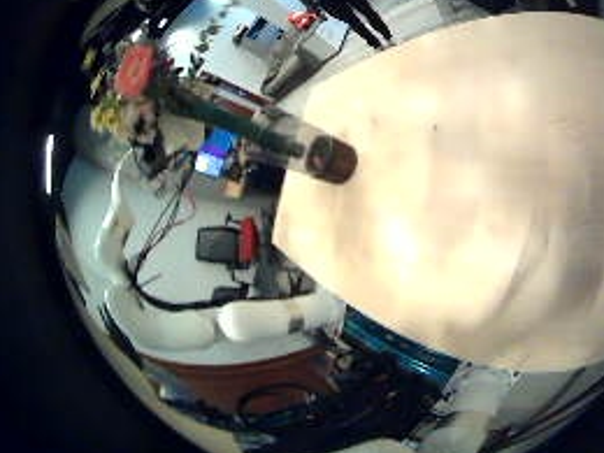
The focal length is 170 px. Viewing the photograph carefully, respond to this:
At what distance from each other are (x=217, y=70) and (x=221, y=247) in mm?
3613

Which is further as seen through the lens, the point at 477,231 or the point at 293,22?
the point at 293,22

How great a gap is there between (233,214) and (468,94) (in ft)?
9.192

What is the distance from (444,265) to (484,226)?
9.3 cm

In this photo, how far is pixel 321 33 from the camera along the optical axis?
59.48 inches

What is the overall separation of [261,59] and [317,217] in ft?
15.609

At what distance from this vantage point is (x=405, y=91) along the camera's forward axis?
27.3 cm

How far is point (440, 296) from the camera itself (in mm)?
234

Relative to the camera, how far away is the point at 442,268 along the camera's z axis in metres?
0.232

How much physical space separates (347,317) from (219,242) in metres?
2.004

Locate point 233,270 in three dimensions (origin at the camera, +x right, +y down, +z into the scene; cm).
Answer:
(-64.9, 42.7, 170.4)

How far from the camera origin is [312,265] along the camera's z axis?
55.0 cm

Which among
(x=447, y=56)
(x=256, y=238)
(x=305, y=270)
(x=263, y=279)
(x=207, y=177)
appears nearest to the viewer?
(x=447, y=56)

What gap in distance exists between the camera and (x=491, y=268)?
16.3 centimetres

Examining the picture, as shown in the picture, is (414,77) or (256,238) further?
(256,238)

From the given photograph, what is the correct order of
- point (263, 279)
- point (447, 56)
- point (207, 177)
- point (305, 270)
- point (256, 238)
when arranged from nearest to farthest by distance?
point (447, 56) → point (305, 270) → point (263, 279) → point (256, 238) → point (207, 177)

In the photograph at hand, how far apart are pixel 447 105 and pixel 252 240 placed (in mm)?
1903

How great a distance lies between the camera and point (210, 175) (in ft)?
7.689

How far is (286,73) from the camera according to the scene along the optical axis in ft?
7.933

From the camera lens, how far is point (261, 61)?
310.3 cm

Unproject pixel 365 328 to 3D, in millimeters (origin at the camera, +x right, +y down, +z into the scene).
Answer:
(145, 282, 432)

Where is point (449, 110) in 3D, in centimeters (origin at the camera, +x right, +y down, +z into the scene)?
(26.7, -20.7, 19.3)
